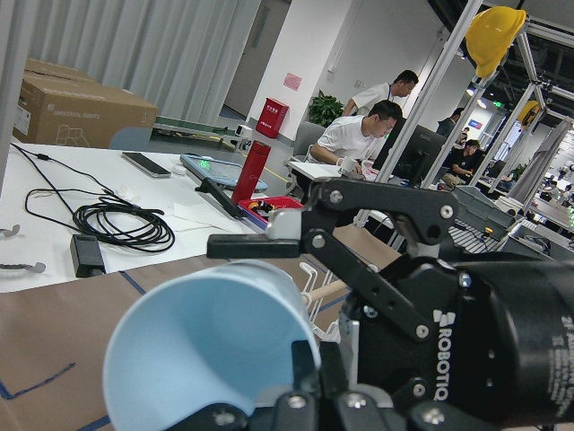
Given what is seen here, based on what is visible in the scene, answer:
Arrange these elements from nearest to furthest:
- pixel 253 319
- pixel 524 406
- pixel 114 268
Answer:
pixel 524 406 → pixel 253 319 → pixel 114 268

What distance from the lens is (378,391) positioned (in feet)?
0.52

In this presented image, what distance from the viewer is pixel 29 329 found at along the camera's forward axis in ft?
1.72

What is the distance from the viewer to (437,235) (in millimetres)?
182

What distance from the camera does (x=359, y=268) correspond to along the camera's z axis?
168 millimetres

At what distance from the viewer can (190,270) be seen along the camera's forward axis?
79.4 cm

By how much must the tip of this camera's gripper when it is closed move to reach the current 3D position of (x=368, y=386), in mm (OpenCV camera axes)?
(19, 10, 5)

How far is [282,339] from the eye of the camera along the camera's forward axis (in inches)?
8.35

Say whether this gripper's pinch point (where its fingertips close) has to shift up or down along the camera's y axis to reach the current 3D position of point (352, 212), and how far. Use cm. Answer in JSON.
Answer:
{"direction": "up", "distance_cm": 6.0}

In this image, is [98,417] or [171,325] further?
[98,417]

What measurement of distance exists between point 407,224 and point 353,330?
0.05 metres

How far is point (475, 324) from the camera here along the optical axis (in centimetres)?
17.2

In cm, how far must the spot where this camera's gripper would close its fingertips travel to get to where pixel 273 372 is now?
5.0

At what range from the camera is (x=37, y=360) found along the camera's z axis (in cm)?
49.0

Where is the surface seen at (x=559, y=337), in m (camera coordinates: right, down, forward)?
(0.105, 0.046, 0.161)

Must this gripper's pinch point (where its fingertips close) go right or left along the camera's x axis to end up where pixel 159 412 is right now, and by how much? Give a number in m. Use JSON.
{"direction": "left", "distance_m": 0.065}

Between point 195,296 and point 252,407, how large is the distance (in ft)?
0.19

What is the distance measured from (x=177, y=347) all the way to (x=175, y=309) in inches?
0.72

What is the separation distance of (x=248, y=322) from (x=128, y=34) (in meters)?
4.00

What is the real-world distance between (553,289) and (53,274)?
0.79m

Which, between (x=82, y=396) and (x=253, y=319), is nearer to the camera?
(x=253, y=319)

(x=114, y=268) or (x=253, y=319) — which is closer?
(x=253, y=319)

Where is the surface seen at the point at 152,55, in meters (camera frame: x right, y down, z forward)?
(-1.264, -1.503, 3.858)

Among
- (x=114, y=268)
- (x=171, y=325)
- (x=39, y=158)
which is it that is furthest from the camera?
(x=39, y=158)

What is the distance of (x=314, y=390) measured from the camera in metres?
0.12

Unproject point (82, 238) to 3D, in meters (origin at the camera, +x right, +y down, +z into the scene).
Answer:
(-0.412, 0.042, 0.827)

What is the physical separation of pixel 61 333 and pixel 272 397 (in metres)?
0.51
